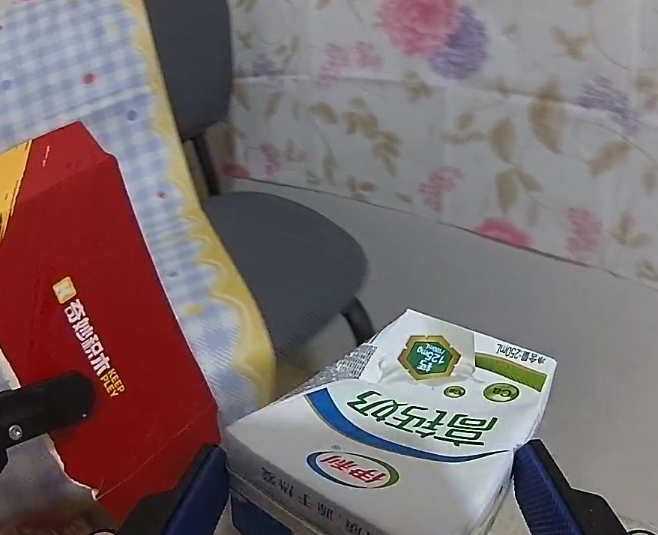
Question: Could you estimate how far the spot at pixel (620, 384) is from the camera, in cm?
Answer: Approximately 50.2cm

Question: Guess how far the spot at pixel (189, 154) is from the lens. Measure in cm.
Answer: Approximately 62.0cm

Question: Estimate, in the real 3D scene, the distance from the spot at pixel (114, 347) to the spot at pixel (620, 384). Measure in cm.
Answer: Approximately 58.6cm

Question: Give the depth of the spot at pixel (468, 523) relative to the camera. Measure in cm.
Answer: Approximately 8.4cm

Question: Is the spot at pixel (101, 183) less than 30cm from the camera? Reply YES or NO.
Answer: YES

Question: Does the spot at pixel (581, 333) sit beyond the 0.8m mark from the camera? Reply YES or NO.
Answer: NO

